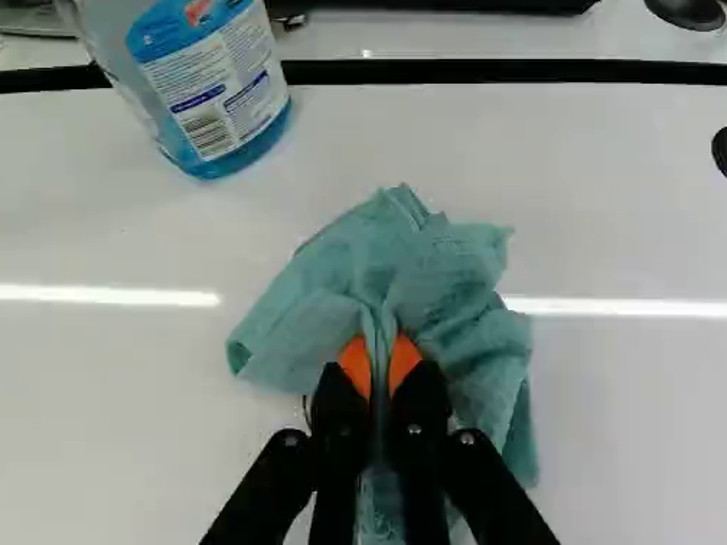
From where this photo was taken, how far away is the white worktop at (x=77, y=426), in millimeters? The camera is 205 millimeters from the white worktop at (x=77, y=426).
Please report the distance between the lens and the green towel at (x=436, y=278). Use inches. I'd say 5.9 inches.
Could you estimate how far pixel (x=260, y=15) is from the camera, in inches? Around 9.2 inches.
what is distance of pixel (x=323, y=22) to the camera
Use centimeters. It's 36.2 centimeters away.
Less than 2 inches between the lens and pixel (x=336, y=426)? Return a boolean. false
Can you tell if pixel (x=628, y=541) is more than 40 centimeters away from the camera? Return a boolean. false
